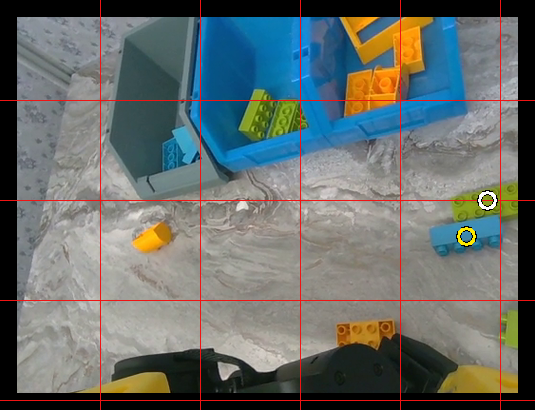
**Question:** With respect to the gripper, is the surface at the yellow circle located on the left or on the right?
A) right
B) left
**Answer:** A

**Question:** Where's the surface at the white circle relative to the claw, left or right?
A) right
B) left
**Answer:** A

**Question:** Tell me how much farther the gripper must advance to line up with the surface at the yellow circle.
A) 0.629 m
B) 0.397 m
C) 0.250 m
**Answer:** C

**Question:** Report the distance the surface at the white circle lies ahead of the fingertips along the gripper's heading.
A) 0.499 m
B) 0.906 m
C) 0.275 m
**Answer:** C

